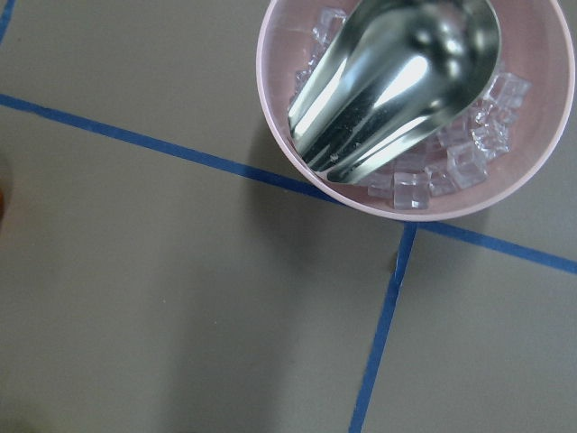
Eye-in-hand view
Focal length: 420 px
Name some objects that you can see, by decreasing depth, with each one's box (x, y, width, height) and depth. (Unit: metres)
1. clear ice cube: [313, 6, 34, 43]; 0.322 m
2. clear ice cube: [295, 69, 16, 25]; 0.315 m
3. clear ice cube: [425, 158, 33, 39]; 0.307 m
4. clear ice cube: [368, 172, 26, 27]; 0.306 m
5. clear ice cube: [393, 172, 37, 38]; 0.305 m
6. clear ice cube: [468, 100, 27, 28]; 0.305 m
7. clear ice cube: [394, 149, 32, 24]; 0.305 m
8. clear ice cube: [436, 115, 35, 34]; 0.304 m
9. clear ice cube: [425, 135, 21, 31]; 0.303 m
10. clear ice cube: [490, 107, 28, 20]; 0.302 m
11. clear ice cube: [447, 141, 41, 48]; 0.302 m
12. clear ice cube: [472, 121, 38, 40]; 0.302 m
13. clear ice cube: [484, 72, 48, 37]; 0.300 m
14. pink bowl: [257, 0, 318, 221]; 0.289 m
15. metal scoop: [288, 0, 213, 183]; 0.280 m

